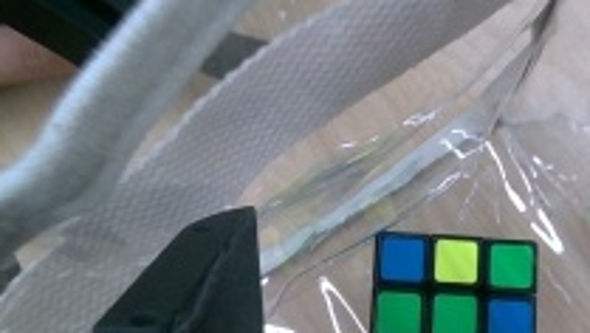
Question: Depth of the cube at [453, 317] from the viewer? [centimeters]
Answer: 19.7 cm

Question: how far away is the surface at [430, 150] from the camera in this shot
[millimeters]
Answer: 272 mm

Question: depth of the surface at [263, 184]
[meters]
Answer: 0.282 m

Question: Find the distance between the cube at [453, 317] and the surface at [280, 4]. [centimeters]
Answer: 17.6 cm

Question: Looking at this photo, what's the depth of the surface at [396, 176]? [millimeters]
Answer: 272 mm

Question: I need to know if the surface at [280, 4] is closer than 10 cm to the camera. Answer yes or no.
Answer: No

